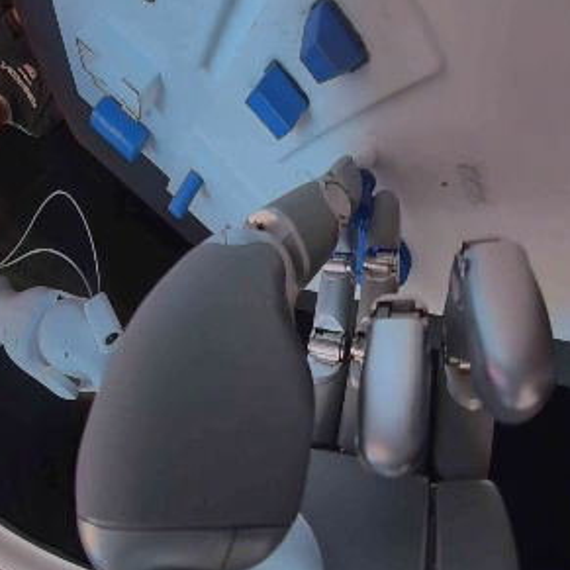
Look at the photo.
Find the true width of the blue block near 277,96.
Answer: around 2.0 centimeters
What's the camera's distance to the blue block near 277,96?
Answer: around 9.8 centimeters
